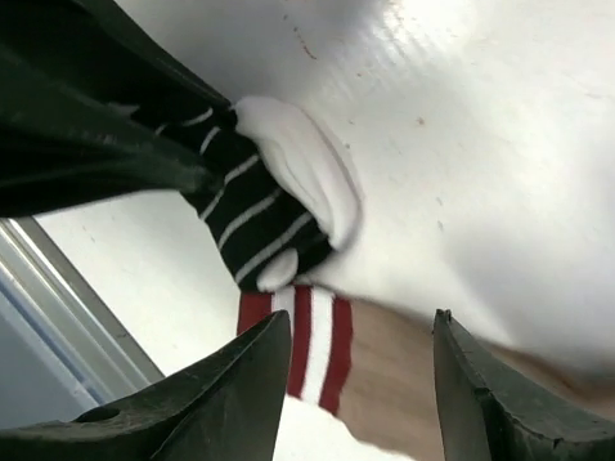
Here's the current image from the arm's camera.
> How far must the arm move sideways so the gripper is aligned with the short black white-striped fabric sock, in cm? Format: JSON Count left as positive.
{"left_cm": 4.1}
> Give the along-axis distance from the fingertip plane to the short black white-striped fabric sock. (Unit: cm) Format: JSON
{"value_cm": 5.2}
